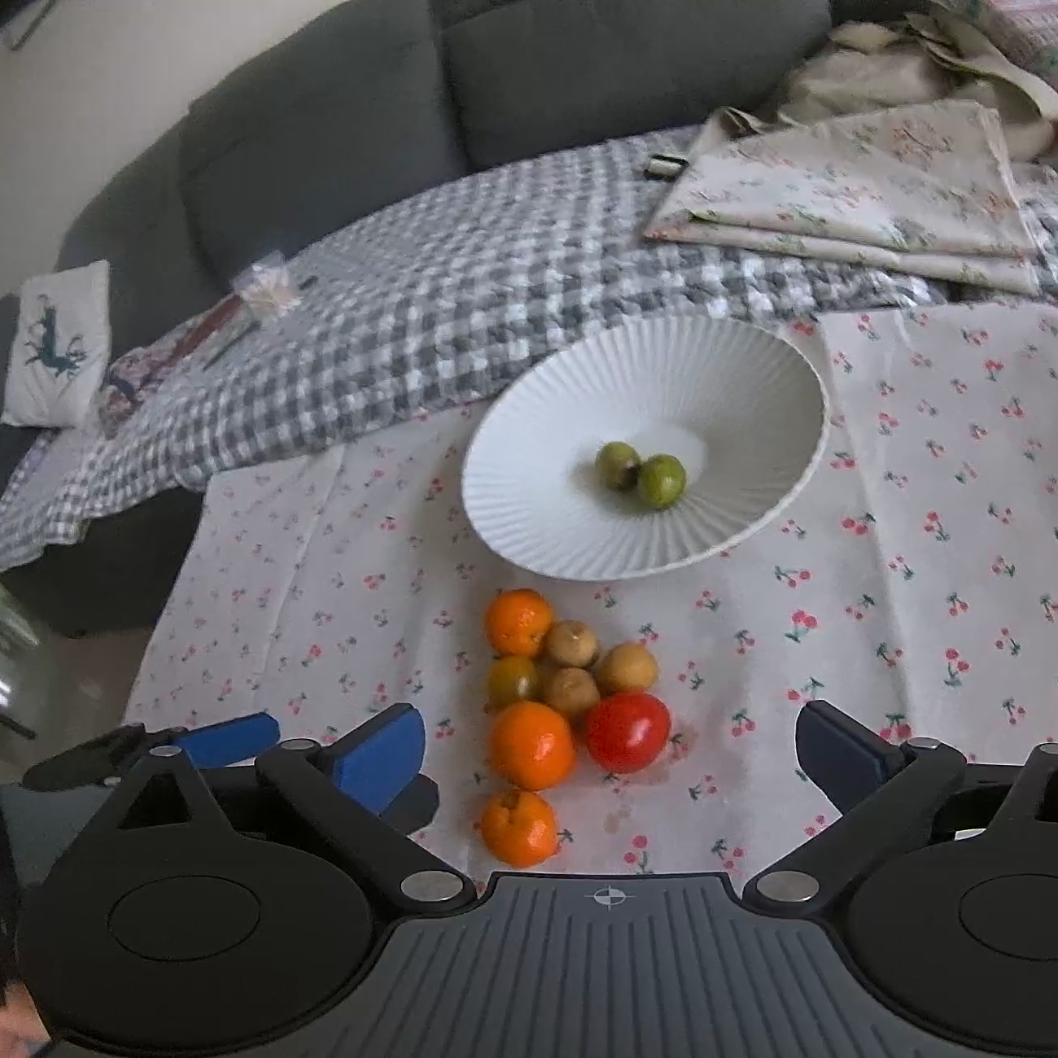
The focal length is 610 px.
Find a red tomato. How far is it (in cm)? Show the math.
Position in the image: (626, 729)
Endpoints: (585, 732), (669, 732)
Span in the image = 669 - 585 = 84 px
Actual span ≈ 3.6 cm
Distance = focal length * actual span / span in the image = 610 * 3.6 / 84 = 26.1 cm
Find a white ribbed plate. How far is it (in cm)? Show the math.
Position in the image: (721, 395)
Endpoints: (467, 514), (821, 382)
Span in the image = sqrt((821 - 467)^2 + (514 - 382)^2) = 378 px
Actual span ≈ 21.2 cm
Distance = focal length * actual span / span in the image = 610 * 21.2 / 378 = 34.2 cm
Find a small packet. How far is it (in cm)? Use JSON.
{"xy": [264, 284], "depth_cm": 58.7}
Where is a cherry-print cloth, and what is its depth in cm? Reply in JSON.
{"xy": [1001, 563], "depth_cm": 25.7}
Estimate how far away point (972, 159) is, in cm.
36.5
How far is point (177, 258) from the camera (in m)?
0.873
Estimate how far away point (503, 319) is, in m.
0.446
